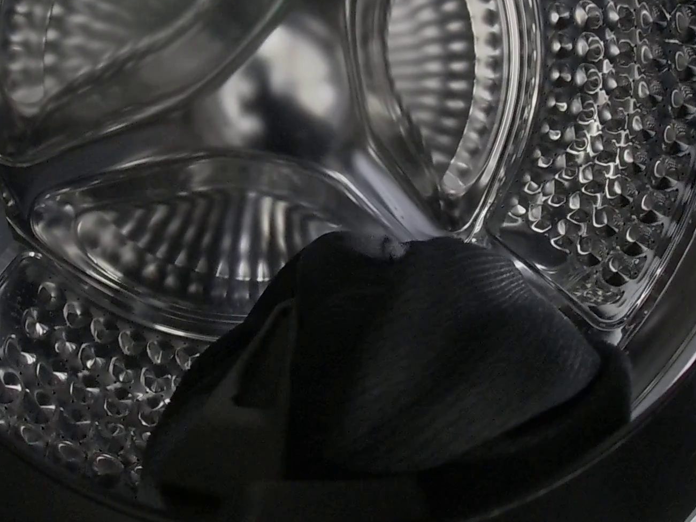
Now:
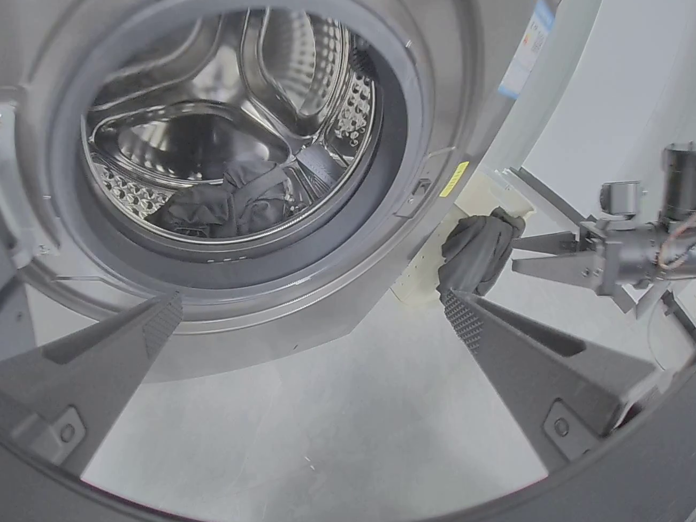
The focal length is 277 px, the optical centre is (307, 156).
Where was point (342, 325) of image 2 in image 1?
out of view
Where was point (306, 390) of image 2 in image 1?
out of view
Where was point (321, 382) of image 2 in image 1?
out of view
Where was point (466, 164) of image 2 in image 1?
out of view
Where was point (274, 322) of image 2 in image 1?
out of view
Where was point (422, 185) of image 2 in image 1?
out of view
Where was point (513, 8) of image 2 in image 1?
out of view
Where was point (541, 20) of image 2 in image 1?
out of view
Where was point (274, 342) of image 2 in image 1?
out of view
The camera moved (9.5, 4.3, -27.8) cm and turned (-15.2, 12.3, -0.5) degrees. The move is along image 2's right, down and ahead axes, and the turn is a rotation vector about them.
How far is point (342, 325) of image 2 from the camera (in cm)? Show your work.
In image 1: out of view, so can't triangulate
Depth: about 50.6 cm
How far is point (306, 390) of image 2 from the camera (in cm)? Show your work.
In image 1: out of view, so can't triangulate
Depth: about 46.2 cm
